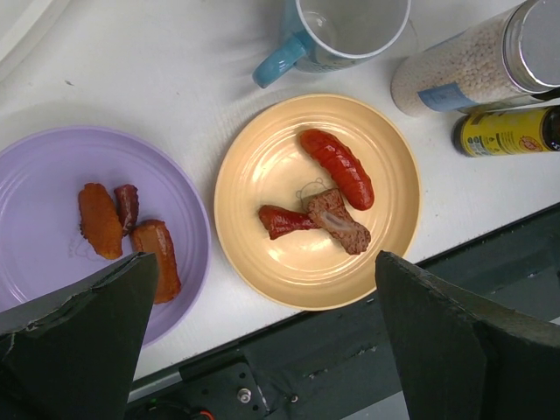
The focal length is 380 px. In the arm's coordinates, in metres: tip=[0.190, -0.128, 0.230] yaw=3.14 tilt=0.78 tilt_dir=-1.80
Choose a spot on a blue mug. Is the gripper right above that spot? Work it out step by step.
Blue mug: at (336, 31)
Going straight down, the gripper lands at: (221, 209)
Error right in the image ≈ 0.105 m
Error up in the image ≈ 0.157 m
Image right, in the arm's axes = (cos(yaw), sin(yaw)) = (cos(3.14), sin(3.14)) = (-1.000, 0.002)
Image up, in the arm's axes = (-sin(yaw), cos(yaw)) = (-0.002, -1.000)
Move = error right × image right + error up × image up = 0.105 × (-1.000, 0.002) + 0.157 × (-0.002, -1.000) = (-0.105, -0.157) m
New position = tip + move = (0.190, -0.128) + (-0.105, -0.157) = (0.085, -0.285) m
Length of the move = √((-0.105)² + (-0.157)²) = 0.189 m
Lined up (within 0.02 m)? 0.189 ≥ 0.02, so no
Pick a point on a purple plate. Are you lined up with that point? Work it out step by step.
Purple plate: at (24, 253)
Going straight down, the gripper lands at: (221, 209)
Error right in the image ≈ -0.167 m
Error up in the image ≈ -0.035 m
Image right, in the arm's axes = (cos(yaw), sin(yaw)) = (cos(3.14), sin(3.14)) = (-1.000, 0.002)
Image up, in the arm's axes = (-sin(yaw), cos(yaw)) = (-0.002, -1.000)
Move = error right × image right + error up × image up = -0.167 × (-1.000, 0.002) + (-0.035) × (-0.002, -1.000) = (0.167, 0.035) m
New position = tip + move = (0.190, -0.128) + (0.167, 0.035) = (0.357, -0.093) m
Length of the move = √(0.167² + 0.035²) = 0.171 m
Lined up (within 0.02 m)? 0.171 ≥ 0.02, so no
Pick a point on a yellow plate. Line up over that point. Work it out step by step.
Yellow plate: at (300, 270)
Going straight down, the gripper lands at: (221, 209)
Error right in the image ≈ 0.076 m
Error up in the image ≈ -0.063 m
Image right, in the arm's axes = (cos(yaw), sin(yaw)) = (cos(3.14), sin(3.14)) = (-1.000, 0.002)
Image up, in the arm's axes = (-sin(yaw), cos(yaw)) = (-0.002, -1.000)
Move = error right × image right + error up × image up = 0.076 × (-1.000, 0.002) + (-0.063) × (-0.002, -1.000) = (-0.076, 0.063) m
New position = tip + move = (0.190, -0.128) + (-0.076, 0.063) = (0.114, -0.065) m
Length of the move = √((-0.076)² + 0.063²) = 0.099 m
Lined up already (within 0.02 m)? 0.099 ≥ 0.02, so no
